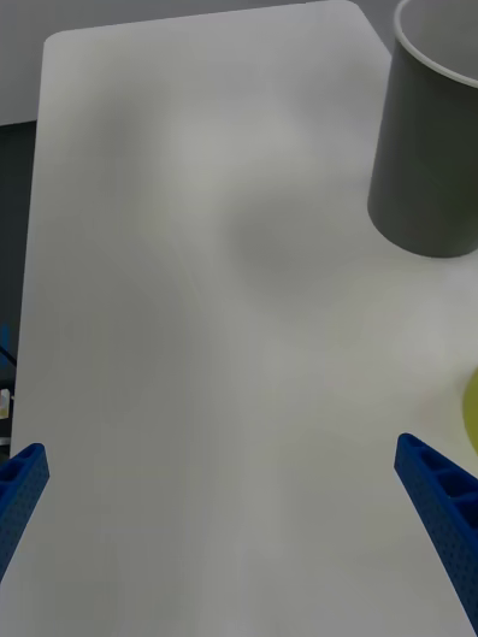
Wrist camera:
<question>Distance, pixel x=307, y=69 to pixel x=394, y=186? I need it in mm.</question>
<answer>~373 millimeters</answer>
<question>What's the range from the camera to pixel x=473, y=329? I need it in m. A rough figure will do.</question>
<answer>~0.53 meters</answer>
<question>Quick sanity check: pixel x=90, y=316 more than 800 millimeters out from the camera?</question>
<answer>no</answer>
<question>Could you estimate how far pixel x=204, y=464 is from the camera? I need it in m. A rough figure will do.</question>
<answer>~0.43 meters</answer>
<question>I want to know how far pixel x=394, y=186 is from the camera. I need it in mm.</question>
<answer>~526 millimeters</answer>
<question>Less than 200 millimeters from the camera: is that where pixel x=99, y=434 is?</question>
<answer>no</answer>
